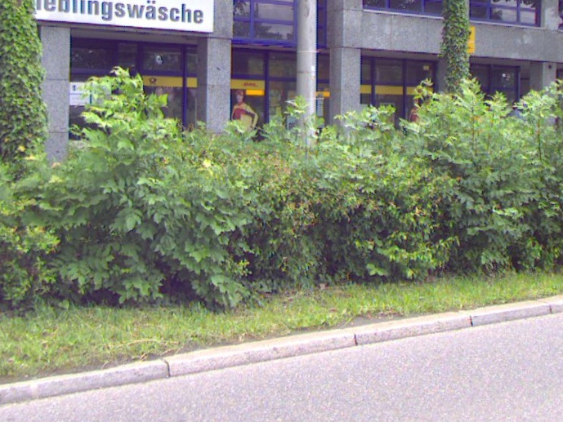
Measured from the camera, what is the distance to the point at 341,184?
22.6 ft

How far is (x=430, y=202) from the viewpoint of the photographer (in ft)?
24.6

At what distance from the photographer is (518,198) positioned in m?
8.21

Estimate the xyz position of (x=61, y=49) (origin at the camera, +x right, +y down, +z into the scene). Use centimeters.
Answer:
(-426, -299, 1505)

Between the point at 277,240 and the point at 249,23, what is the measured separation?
40.5 feet

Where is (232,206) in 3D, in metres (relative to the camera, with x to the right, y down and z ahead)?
(-0.38, -0.03, 6.12)

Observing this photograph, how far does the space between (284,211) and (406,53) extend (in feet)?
61.6

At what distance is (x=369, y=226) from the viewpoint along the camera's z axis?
7.28 m

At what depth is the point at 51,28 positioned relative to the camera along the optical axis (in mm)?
14910

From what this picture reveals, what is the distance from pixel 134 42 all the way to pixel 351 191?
13.1m

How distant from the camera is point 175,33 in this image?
1853cm

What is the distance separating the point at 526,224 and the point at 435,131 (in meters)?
1.48

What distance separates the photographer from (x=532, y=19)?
2352cm

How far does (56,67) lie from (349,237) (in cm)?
982

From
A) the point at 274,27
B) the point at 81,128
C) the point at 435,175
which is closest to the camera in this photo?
the point at 81,128

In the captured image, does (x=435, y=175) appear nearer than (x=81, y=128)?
No

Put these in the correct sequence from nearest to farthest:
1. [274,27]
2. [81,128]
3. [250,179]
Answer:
[81,128] → [250,179] → [274,27]

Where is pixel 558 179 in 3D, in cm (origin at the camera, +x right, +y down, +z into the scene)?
(268, -31, 816)

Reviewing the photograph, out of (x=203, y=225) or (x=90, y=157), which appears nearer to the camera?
(x=90, y=157)

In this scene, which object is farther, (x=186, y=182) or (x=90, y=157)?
(x=186, y=182)

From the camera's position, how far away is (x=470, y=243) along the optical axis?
775cm

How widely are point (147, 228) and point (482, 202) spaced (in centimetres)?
342

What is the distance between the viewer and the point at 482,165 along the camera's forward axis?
7629 mm
